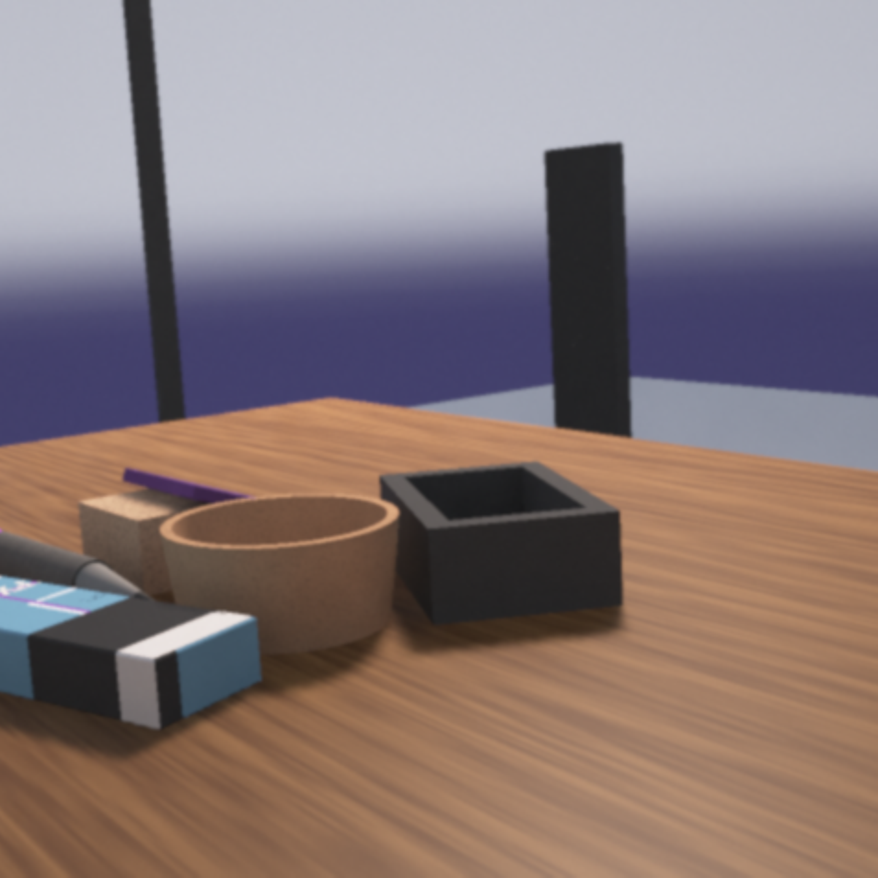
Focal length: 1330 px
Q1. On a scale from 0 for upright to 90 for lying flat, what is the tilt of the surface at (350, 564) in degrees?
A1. ~7 degrees

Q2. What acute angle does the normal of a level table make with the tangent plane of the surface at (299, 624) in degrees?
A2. ~8 degrees

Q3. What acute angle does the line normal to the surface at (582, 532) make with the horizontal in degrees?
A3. ~0 degrees

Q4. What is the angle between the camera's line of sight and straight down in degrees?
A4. ~81 degrees

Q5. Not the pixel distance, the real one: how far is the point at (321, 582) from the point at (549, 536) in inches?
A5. ~3.2 in

